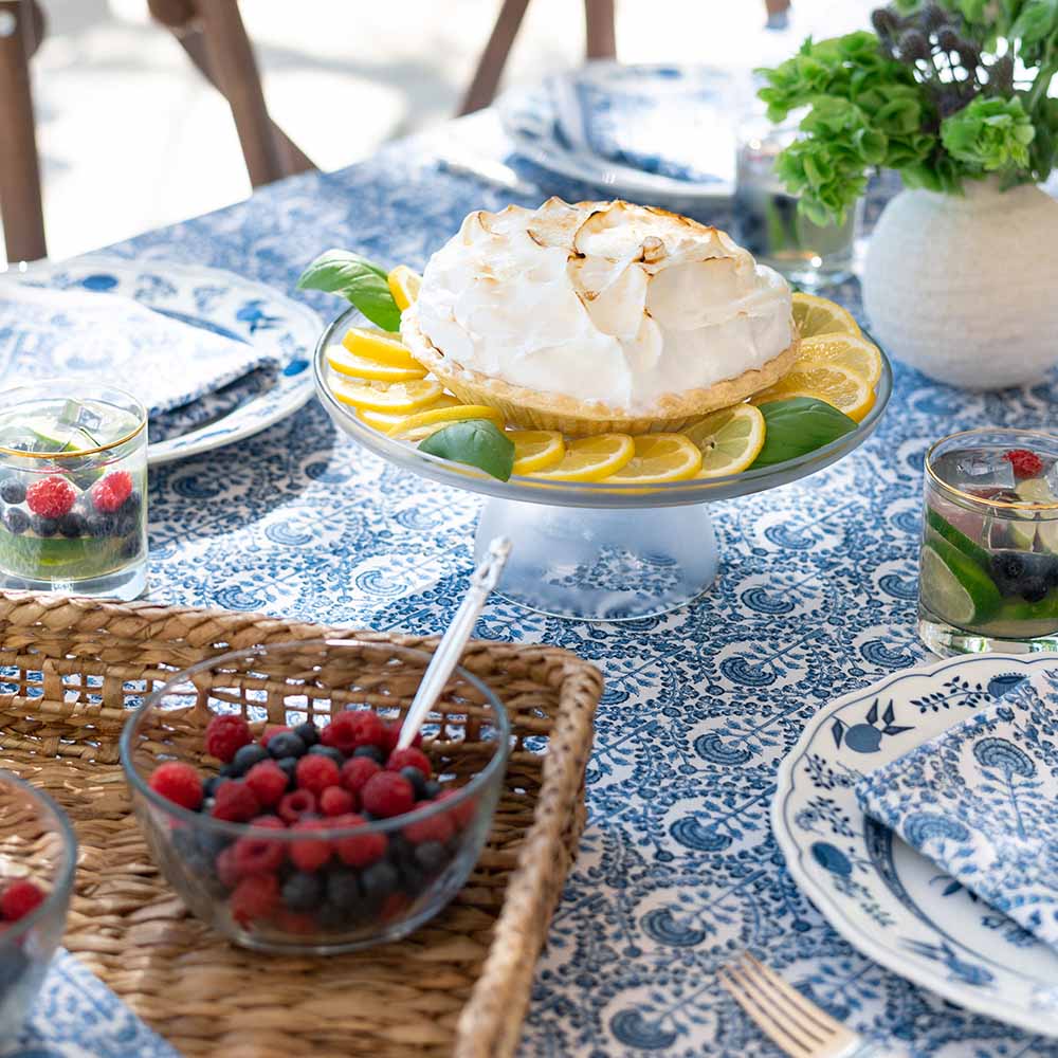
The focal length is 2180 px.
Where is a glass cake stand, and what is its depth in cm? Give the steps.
Pixel: (593, 521)
Endpoints: (330, 415), (842, 457)
Span in the image = sqrt((842 - 330)^2 + (457 - 415)^2) = 514 px
Physical span: about 28.2 cm
Distance = focal length * physical span / span in the image = 2180 * 28.2 / 514 = 119.6 cm
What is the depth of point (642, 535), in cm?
120.0
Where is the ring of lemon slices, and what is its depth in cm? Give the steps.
Pixel: (606, 455)
Endpoints: (340, 400), (873, 400)
Span in the image = 873 - 340 = 533 px
Physical span: about 28.4 cm
Distance = focal length * physical span / span in the image = 2180 * 28.4 / 533 = 116.2 cm
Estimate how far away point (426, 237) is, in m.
1.669
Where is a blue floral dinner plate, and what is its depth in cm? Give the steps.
Pixel: (214, 316)
Endpoints: (42, 261), (309, 397)
Span in the image = sqrt((309 - 42)^2 + (397 - 261)^2) = 300 px
Physical span: about 20.3 cm
Distance = focal length * physical span / span in the image = 2180 * 20.3 / 300 = 147.5 cm
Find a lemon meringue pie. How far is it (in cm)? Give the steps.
Pixel: (598, 318)
Endpoints: (407, 309), (795, 328)
Span in the image = sqrt((795 - 407)^2 + (328 - 309)^2) = 388 px
Physical span: about 20.4 cm
Distance = focal length * physical span / span in the image = 2180 * 20.4 / 388 = 114.6 cm
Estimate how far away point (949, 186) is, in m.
1.387
